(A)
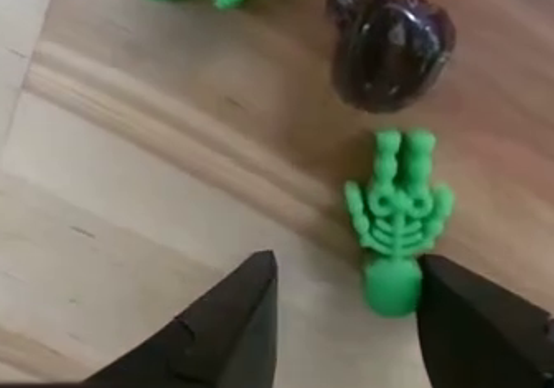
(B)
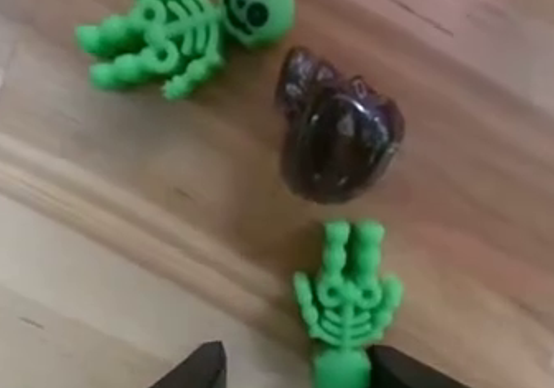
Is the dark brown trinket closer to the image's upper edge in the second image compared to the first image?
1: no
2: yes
1: no
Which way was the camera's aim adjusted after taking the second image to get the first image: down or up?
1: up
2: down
2: down
